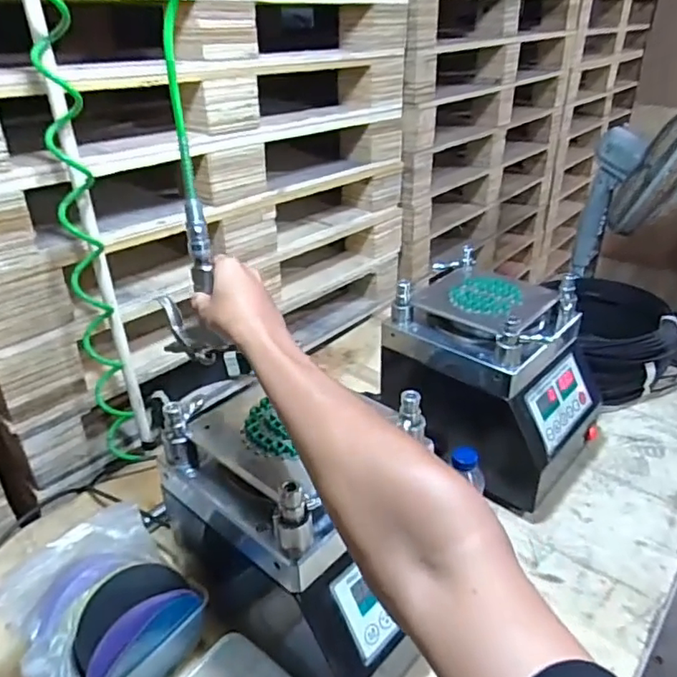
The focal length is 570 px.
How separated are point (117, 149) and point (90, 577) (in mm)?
624

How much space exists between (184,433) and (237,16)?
2.544 feet

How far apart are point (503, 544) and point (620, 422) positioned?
84.3 cm

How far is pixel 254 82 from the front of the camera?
105.8 cm

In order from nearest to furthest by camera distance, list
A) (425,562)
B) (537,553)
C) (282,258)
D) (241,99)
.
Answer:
(425,562) → (537,553) → (241,99) → (282,258)

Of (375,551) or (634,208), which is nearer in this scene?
(375,551)

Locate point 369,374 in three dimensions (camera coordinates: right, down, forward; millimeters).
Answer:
(64, 74, 1171)

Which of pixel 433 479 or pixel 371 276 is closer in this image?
pixel 433 479

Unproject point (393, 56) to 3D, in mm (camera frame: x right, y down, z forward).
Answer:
(130, -662, 1340)

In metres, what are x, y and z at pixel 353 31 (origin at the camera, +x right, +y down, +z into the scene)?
(0.035, -0.702, 1.304)

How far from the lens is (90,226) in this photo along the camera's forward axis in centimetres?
83.0

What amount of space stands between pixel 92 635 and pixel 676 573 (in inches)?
28.75

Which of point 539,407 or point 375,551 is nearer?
point 375,551

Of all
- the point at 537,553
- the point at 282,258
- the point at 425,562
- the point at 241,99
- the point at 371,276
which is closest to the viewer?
the point at 425,562

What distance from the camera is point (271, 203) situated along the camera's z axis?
1.180 meters

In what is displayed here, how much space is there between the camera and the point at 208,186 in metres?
1.036

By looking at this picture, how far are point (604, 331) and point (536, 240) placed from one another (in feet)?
4.221

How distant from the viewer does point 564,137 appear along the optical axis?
7.691 feet

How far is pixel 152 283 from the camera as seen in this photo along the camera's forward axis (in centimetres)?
104.0

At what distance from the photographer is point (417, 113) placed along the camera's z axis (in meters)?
1.469

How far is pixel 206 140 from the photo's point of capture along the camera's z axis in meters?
1.018

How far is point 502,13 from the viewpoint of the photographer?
5.577 ft

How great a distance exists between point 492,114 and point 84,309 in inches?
56.68
